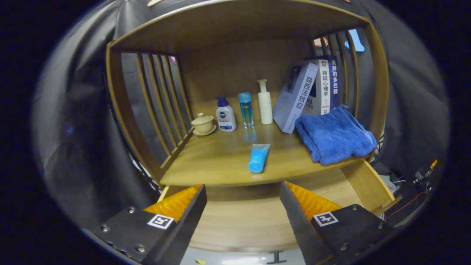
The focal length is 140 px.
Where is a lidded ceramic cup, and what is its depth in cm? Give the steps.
Location: (203, 124)
Edge pixels: (192, 127), (214, 121)
Size in the image = sqrt((214 - 192)^2 + (127 - 121)^2) = 23 px
Real size: about 8.4 cm
Distance from the camera = focal length * real size / size in the image = 140 * 8.4 / 23 = 51.1 cm
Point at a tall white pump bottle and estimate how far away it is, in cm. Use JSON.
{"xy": [265, 102], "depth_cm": 49.9}
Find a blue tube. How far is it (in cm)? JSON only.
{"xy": [258, 158], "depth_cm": 28.9}
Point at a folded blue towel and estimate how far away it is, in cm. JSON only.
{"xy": [334, 137], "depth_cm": 26.7}
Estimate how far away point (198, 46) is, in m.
0.395
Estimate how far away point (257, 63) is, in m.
0.484
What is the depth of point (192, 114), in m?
0.567
